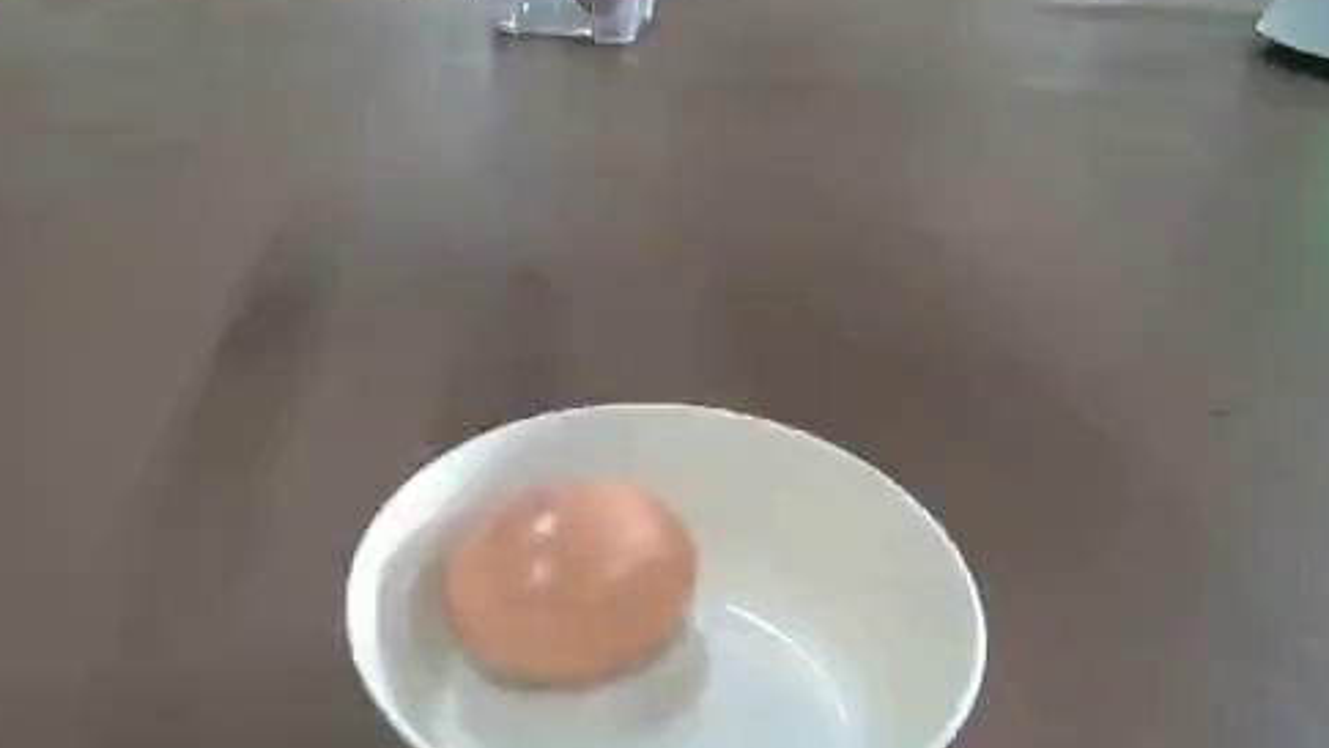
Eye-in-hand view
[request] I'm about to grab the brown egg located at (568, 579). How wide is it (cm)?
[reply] Roughly 5.3 cm.
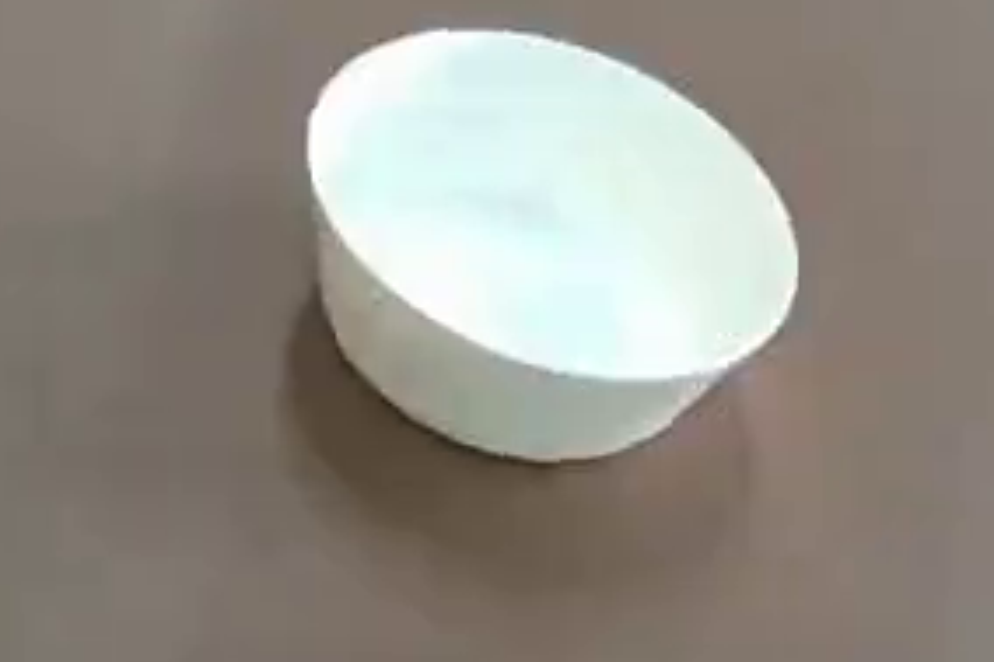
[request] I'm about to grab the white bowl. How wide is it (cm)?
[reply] Roughly 11.4 cm.
